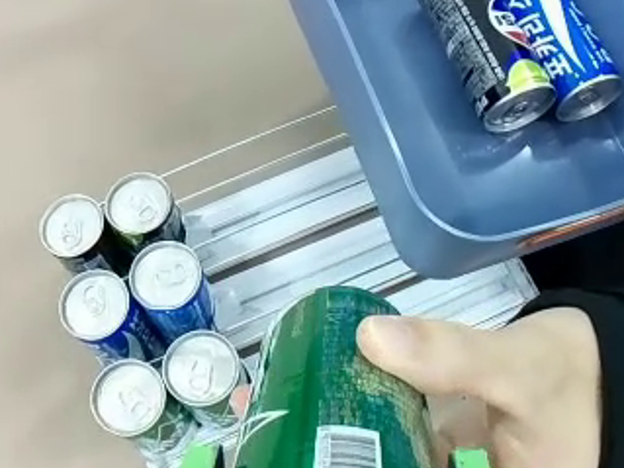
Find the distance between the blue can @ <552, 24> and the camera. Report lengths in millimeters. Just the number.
425
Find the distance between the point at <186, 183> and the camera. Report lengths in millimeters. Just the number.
676
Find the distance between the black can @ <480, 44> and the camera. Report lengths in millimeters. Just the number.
423
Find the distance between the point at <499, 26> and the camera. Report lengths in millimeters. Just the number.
426
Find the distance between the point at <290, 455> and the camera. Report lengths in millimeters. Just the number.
139
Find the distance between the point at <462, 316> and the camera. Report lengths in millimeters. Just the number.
612
